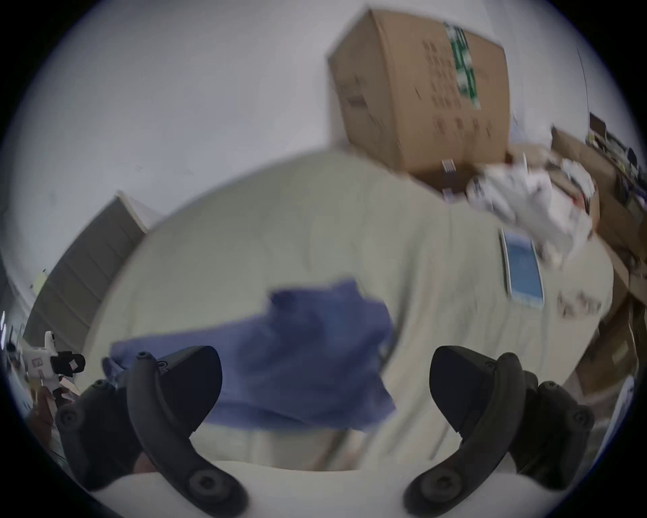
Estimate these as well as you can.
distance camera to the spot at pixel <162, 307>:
13.4 in
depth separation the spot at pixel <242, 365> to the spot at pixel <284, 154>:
28.3 in
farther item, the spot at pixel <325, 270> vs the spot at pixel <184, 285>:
the spot at pixel <184, 285>
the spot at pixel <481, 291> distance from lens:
8.3 in
